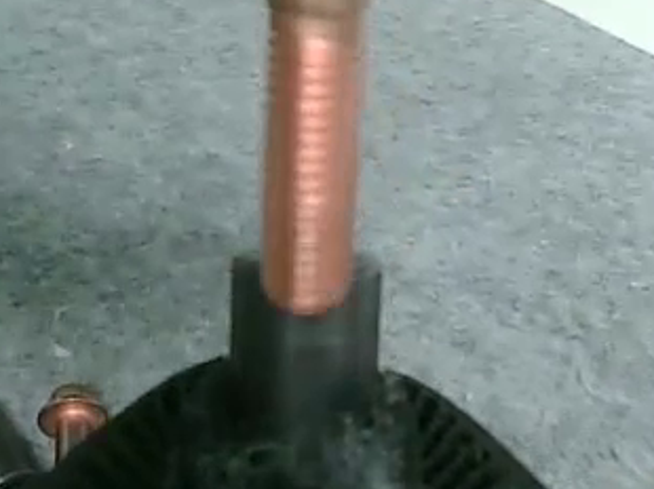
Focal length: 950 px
Operator: What is the distance between the surface at [279, 135] and the loose bolt at [74, 416], measured point to point?
A) 45 mm
B) 209 mm
C) 75 mm
D) 125 mm
Robot: B
Operator: How far away from the viewer does the loose bolt at [74, 416] sit?
A) 613 mm
B) 289 mm
C) 1299 mm
D) 2754 mm
Robot: B
Operator: How much greater is the camera distance to the surface at [549, 146] than to the surface at [536, 450]?
A) 150 mm
B) 314 mm
Robot: A
Operator: Find the real distance, not the image one, between the surface at [536, 450] and the surface at [161, 32].
A) 208 mm
B) 323 mm
Robot: B
Operator: I'd like to know the distance between the surface at [549, 146] and the surface at [382, 426].
A) 808 mm
B) 541 mm
C) 1205 mm
D) 363 mm
Robot: D
Operator: How far is the surface at [252, 74] from the surface at [650, 66]?
A) 227 mm
B) 159 mm
C) 324 mm
Robot: A
Operator: Who is nearer to the camera, the surface at [650, 66] or the surface at [279, 135]?
A) the surface at [279, 135]
B) the surface at [650, 66]
Robot: A
